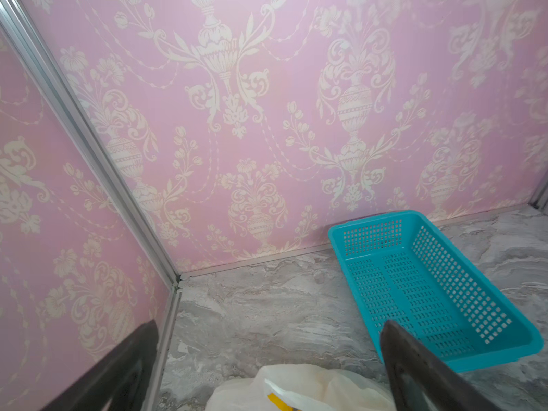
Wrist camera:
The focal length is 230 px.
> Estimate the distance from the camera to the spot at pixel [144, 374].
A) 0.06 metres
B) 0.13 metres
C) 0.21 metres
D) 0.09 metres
D
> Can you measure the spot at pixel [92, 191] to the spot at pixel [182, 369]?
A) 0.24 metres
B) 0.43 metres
B
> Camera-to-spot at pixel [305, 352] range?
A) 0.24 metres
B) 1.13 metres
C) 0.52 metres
C
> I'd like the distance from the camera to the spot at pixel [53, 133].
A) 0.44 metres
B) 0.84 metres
A
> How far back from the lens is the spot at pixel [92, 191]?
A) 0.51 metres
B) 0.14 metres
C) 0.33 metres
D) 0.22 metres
A
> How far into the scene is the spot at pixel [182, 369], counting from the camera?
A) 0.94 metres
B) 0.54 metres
B
